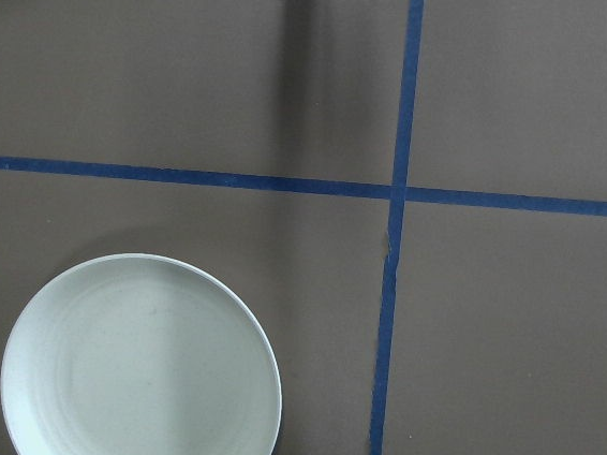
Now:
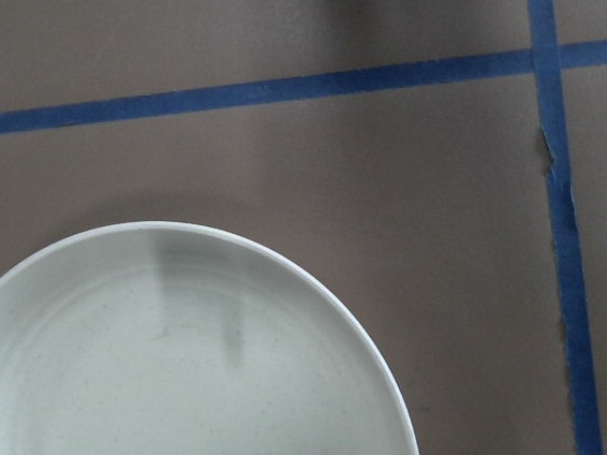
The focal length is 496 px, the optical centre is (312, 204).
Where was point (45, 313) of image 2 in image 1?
[85, 291]
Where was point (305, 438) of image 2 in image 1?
[226, 381]
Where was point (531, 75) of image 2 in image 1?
[388, 201]
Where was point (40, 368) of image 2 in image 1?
[77, 320]
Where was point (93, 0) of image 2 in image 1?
[134, 100]
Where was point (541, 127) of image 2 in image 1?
[387, 231]
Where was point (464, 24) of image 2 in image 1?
[356, 163]
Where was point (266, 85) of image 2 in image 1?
[234, 176]
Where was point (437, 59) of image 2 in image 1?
[336, 181]
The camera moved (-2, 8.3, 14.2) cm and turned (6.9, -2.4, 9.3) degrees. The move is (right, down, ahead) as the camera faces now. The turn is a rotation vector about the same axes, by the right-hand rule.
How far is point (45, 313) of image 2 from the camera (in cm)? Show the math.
Match in image 1: (85, 291)
Lens distortion: small
With the camera's turn undone = (85, 291) rotated by (-6.9, 2.4, -9.3) degrees = (125, 387)
Parallax in x = 125 − 45 = 80 px
Pixels from centre = 125 − 312 = -187 px
Depth = (focal length × move right − pixels from centre × move ahead) ÷ parallax = (496 × (-2) − (-187) × 14.2) ÷ 80 = (-992 − (-2655.4)) ÷ 80 = 1663.4 ÷ 80 = 20.8 cm
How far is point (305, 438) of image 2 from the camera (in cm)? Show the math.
Match in image 1: (226, 381)
Lens distortion: small
With the camera's turn undone = (226, 381) rotated by (-6.9, 2.4, -9.3) degrees = (279, 461)
Parallax in x = 279 − 305 = -26 px
Pixels from centre = 279 − 312 = -33 px
Depth = (focal length × move right − pixels from centre × move ahead) ÷ parallax = (496 × (-2) − (-33) × 14.2) ÷ (-26) = (-992 − (-468.6)) ÷ (-26) = -523.4 ÷ (-26) = 20.1 cm
